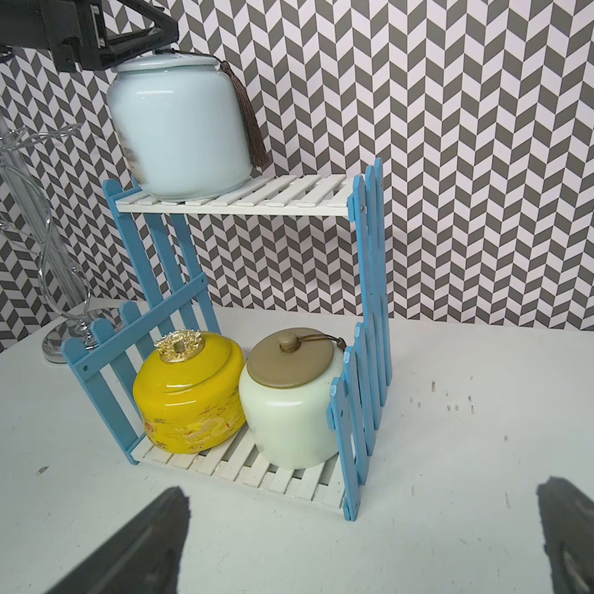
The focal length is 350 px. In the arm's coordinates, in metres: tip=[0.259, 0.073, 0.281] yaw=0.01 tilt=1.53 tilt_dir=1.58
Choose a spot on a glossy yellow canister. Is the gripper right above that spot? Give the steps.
Glossy yellow canister: at (188, 395)
Where the gripper would land: below the image
Error right in the image ~ -0.182 m
Error up in the image ~ 0.229 m
Image right, in the arm's axes = (cos(yaw), sin(yaw)) = (cos(0.01), sin(0.01)) = (1.000, 0.010)
Image up, in the arm's axes = (-sin(yaw), cos(yaw)) = (-0.010, 1.000)
Move = error right * image right + error up * image up = -0.182 * (1.000, 0.010) + 0.229 * (-0.010, 1.000) = (-0.184, 0.227) m
New position = tip + move = (0.259, 0.073) + (-0.184, 0.227) = (0.075, 0.300) m
Distance to move = sqrt((-0.184)**2 + 0.227**2) = 0.292 m
Lined up (within 0.02 m)? 0.292 >= 0.02, so no
